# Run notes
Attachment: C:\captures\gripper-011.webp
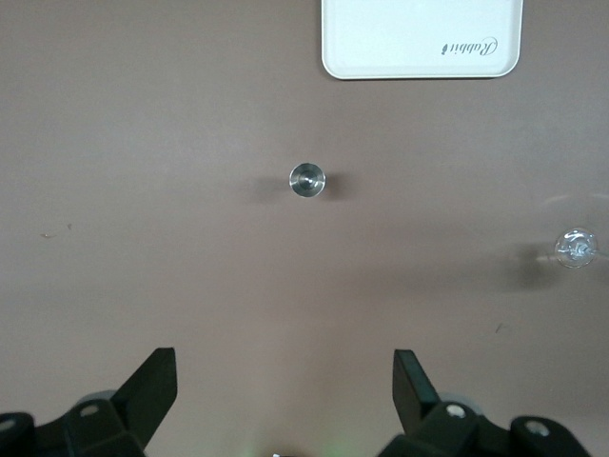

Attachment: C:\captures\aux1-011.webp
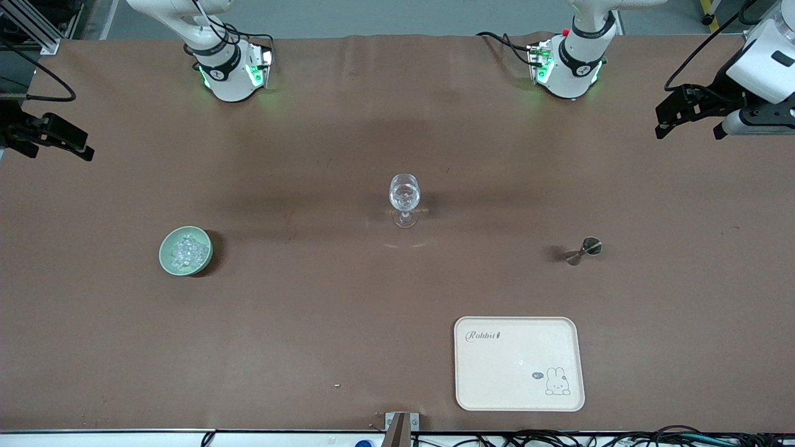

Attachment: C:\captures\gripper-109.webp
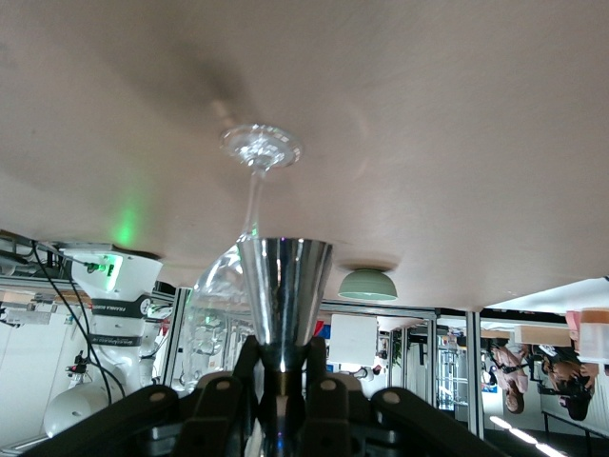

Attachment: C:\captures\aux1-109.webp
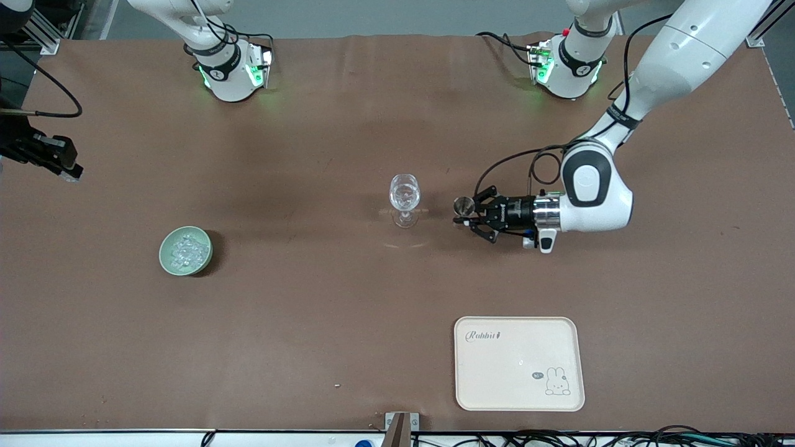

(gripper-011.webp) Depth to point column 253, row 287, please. Maybe 640 mm.
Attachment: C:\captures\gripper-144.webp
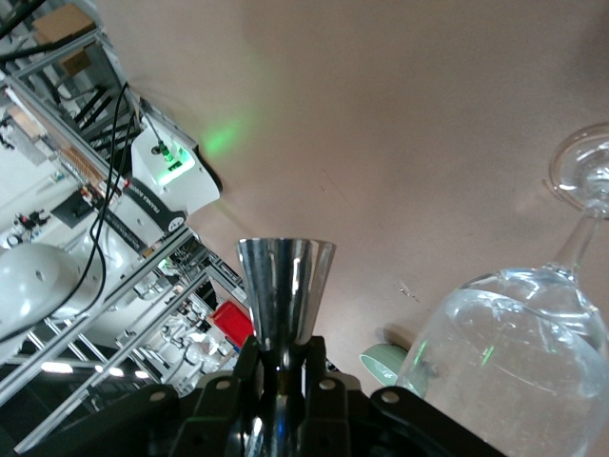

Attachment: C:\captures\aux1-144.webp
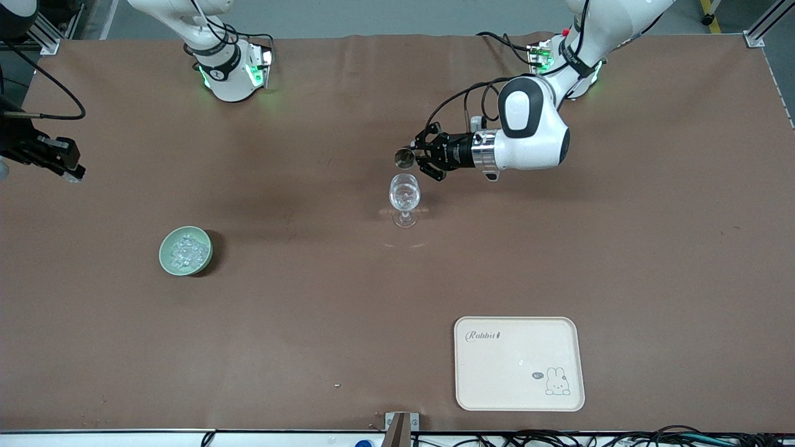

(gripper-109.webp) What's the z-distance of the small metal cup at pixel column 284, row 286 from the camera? 139 mm.
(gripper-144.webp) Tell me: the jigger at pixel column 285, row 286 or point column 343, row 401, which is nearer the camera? Looks like point column 343, row 401.
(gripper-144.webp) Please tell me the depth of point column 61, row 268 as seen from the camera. Approximately 581 mm.
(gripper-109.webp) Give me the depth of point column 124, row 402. Somewhere near 109 mm.
